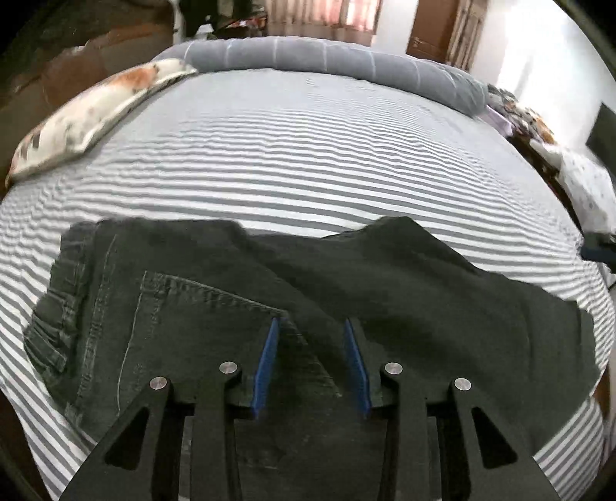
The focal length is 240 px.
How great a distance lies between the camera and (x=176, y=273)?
145 mm

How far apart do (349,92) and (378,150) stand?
0.350 m

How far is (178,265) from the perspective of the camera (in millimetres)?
148

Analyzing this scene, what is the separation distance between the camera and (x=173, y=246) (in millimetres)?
154

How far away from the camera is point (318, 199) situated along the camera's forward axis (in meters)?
0.236

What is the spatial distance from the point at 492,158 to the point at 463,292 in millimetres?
573

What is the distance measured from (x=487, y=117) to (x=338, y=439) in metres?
2.511

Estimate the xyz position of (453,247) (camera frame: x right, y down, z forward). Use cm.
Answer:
(16.0, -1.3, 22.8)

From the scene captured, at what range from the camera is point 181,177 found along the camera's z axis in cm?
23.4

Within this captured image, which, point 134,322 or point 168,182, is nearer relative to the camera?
point 134,322

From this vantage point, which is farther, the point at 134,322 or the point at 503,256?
the point at 503,256

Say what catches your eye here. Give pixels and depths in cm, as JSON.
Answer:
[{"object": "striped bed", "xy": [308, 162], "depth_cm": 27.3}]

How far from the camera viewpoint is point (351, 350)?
94 mm

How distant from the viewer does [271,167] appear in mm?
259

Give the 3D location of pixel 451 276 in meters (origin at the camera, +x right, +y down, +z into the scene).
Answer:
(0.123, 0.014, 0.179)

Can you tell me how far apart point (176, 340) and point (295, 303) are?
0.078 metres

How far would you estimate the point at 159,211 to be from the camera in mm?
201

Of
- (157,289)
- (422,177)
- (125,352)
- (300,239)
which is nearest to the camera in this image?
(125,352)
